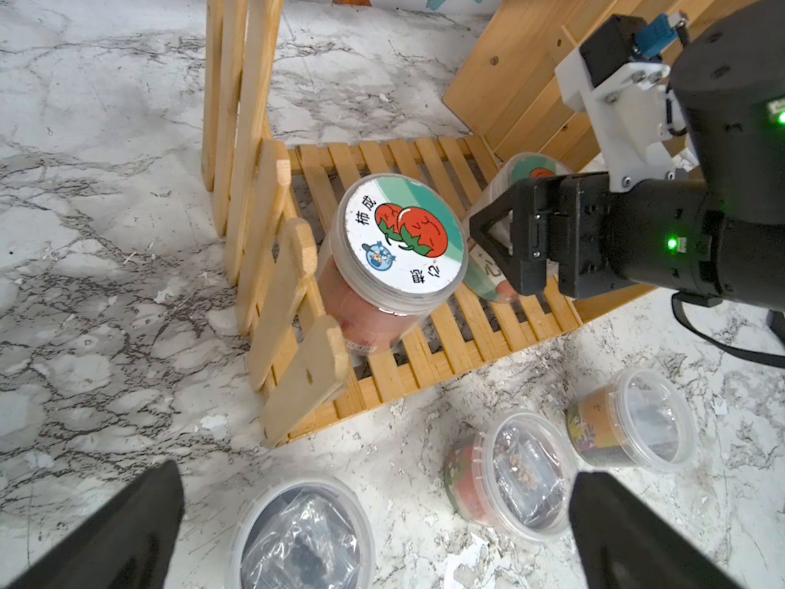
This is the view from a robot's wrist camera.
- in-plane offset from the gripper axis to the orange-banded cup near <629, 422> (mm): 179 to the right and 145 down
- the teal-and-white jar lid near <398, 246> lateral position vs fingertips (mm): 13 to the right
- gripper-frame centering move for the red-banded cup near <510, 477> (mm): 81 to the right and 137 down
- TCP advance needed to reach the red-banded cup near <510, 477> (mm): 104
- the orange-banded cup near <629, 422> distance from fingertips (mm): 275
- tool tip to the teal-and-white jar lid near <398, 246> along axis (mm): 151
